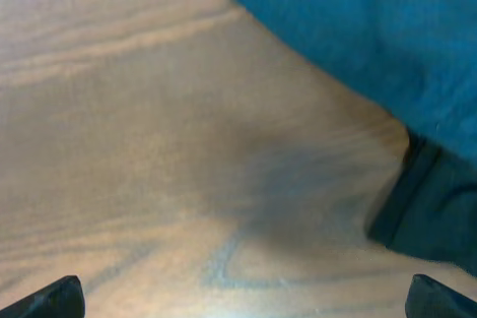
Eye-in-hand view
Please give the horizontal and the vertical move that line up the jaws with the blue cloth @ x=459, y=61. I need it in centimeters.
Right 14.0 cm, up 5.4 cm
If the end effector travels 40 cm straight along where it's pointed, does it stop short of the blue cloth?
Nope
